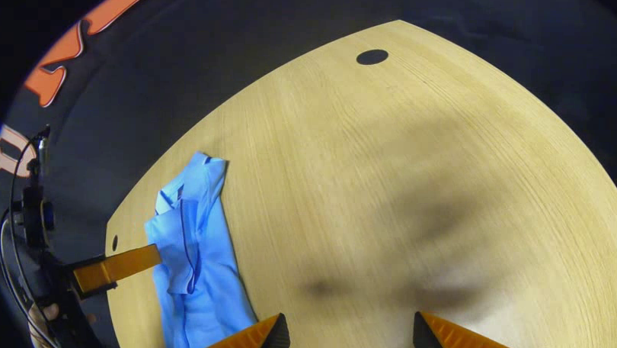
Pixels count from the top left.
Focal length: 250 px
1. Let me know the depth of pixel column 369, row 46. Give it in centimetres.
39.4
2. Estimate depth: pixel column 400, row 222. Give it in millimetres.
207
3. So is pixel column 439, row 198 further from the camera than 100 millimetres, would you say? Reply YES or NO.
YES.
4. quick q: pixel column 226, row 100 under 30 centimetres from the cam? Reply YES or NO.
NO.
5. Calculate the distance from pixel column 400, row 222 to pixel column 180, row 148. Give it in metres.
0.538
